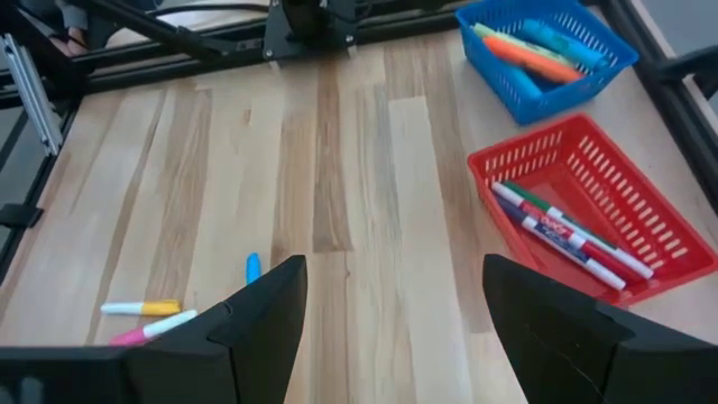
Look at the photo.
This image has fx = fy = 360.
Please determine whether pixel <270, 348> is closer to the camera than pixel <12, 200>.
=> yes
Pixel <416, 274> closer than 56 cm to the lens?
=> yes
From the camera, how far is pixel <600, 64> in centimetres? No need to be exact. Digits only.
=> 35
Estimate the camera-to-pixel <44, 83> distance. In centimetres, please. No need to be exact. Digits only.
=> 49
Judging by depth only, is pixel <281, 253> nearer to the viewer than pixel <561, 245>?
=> no
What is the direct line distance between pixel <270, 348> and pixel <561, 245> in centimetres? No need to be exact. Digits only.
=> 30
